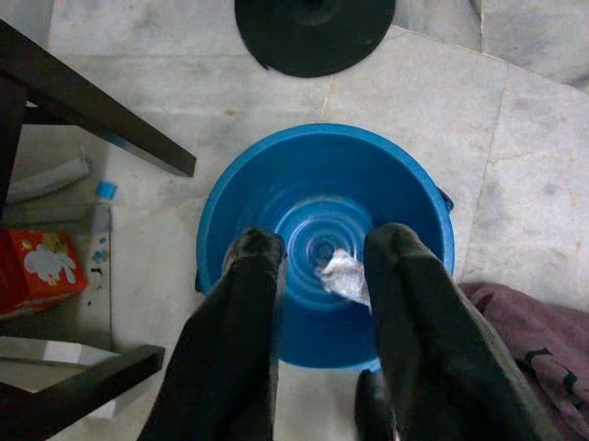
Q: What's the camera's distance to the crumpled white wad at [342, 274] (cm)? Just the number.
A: 59.9
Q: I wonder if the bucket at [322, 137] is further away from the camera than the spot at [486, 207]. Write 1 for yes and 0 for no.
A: 0
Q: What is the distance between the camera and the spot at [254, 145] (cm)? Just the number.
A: 40.0
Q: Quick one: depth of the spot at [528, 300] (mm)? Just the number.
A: 514
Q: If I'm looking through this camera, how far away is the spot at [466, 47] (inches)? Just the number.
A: 24.7
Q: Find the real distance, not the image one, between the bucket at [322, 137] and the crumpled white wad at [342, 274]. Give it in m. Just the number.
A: 0.267
